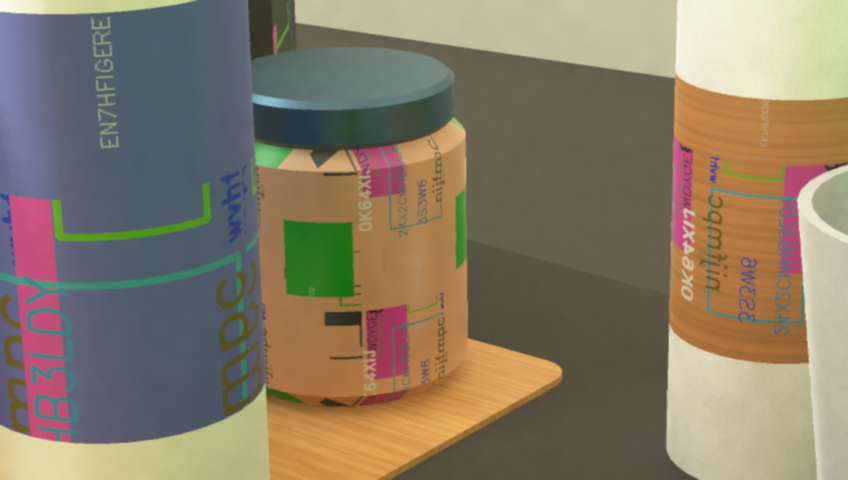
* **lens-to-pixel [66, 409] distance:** 19.3 inches
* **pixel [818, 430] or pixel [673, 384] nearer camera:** pixel [818, 430]
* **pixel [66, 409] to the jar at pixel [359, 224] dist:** 5.0 inches
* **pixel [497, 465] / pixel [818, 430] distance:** 5.7 inches
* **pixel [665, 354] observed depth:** 25.7 inches
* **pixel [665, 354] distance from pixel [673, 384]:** 3.3 inches
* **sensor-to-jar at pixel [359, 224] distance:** 23.0 inches
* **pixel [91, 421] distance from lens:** 19.3 inches
